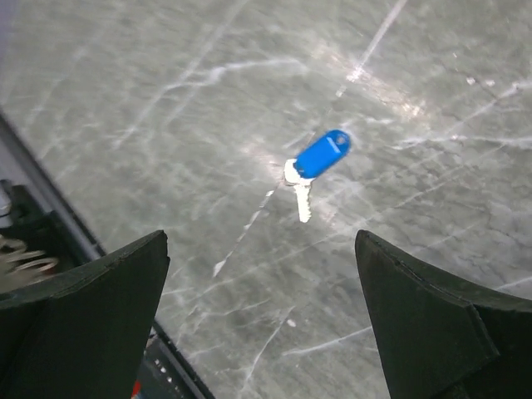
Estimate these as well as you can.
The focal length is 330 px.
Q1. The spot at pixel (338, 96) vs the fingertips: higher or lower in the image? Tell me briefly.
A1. In the image, the spot at pixel (338, 96) appears higher than the fingertips.

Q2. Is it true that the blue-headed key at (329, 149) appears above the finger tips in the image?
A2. Yes.

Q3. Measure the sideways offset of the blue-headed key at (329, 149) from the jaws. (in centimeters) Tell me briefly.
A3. Maybe 4.8 cm to the right.

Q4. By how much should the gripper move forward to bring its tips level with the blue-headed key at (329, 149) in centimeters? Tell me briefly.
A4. About 10.9 cm.

